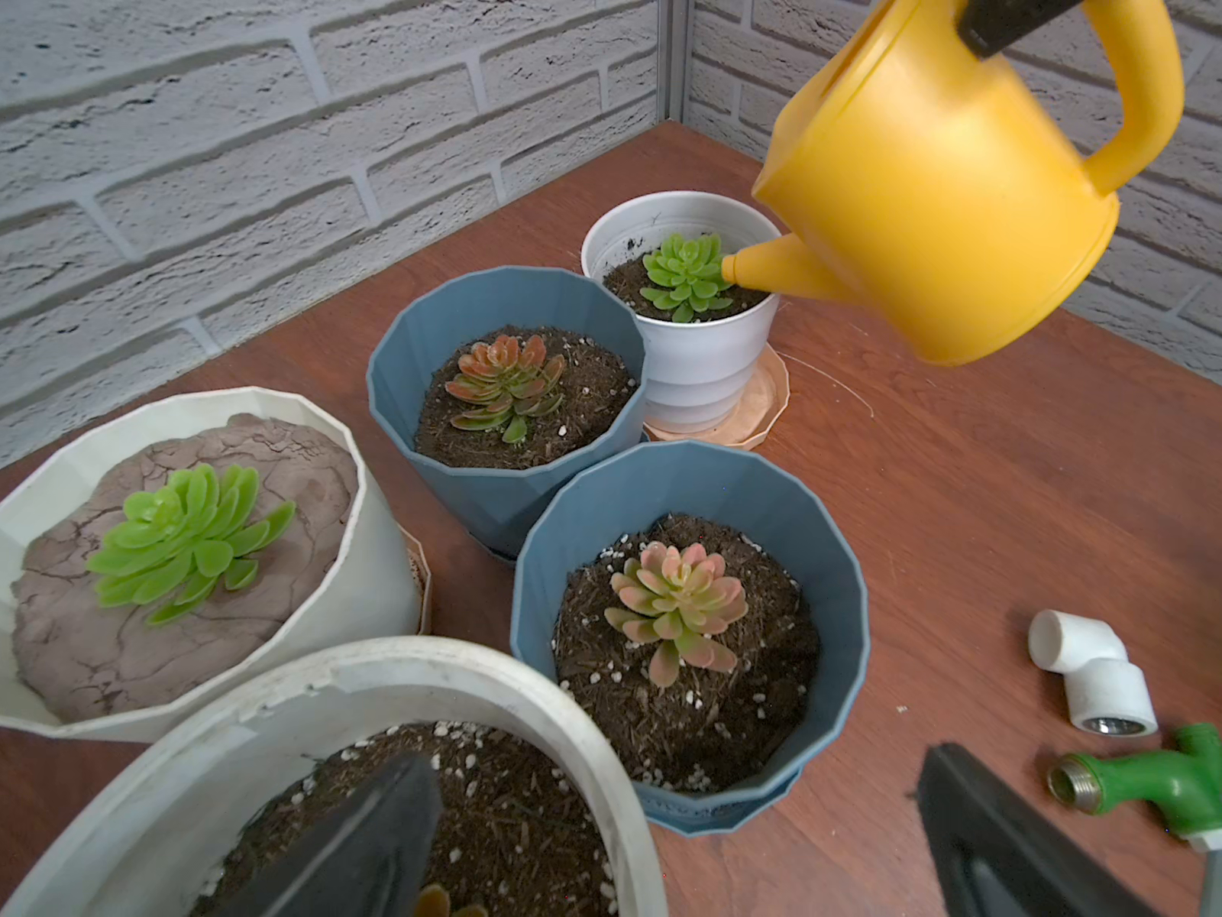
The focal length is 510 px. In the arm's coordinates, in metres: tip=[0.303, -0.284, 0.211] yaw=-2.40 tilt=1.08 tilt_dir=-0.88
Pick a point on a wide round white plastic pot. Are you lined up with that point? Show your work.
Wide round white plastic pot: at (136, 857)
Going straight down, the gripper lands at: (662, 803)
Gap right in the image ≈ -0.149 m
Gap up in the image ≈ -0.013 m
Image right, in the arm's axes = (cos(yaw), sin(yaw)) = (cos(-2.40), sin(-2.40)) = (-0.737, -0.675)
Image up, in the arm's axes = (-sin(yaw), cos(yaw)) = (0.675, -0.737)
Move = gap right × image right + gap up × image up = -0.149 × (-0.737, -0.675) + (-0.013) × (0.675, -0.737) = (0.101, 0.110) m
Target = tip + move = (0.303, -0.284) + (0.101, 0.110) = (0.404, -0.174) m
Length of the move = √(0.101² + 0.110²) = 0.149 m
Lined up (within 0.02 m)? 0.149 ≥ 0.02, so no
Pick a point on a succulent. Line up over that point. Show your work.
Succulent: at (675, 590)
Going straight down, the gripper lands at: (662, 803)
Gap right in the image ≈ 0.006 m
Gap up in the image ≈ 0.077 m
Image right, in the arm's axes = (cos(yaw), sin(yaw)) = (cos(-2.40), sin(-2.40)) = (-0.737, -0.675)
Image up, in the arm's axes = (-sin(yaw), cos(yaw)) = (0.675, -0.737)
Move = gap right × image right + gap up × image up = 0.006 × (-0.737, -0.675) + 0.077 × (0.675, -0.737) = (0.048, -0.061) m
Target = tip + move = (0.303, -0.284) + (0.048, -0.061) = (0.351, -0.345) m
Length of the move = √(0.048² + (-0.061)²) = 0.078 m
Lined up before the move (within 0.02 m)? 0.078 ≥ 0.02, so no
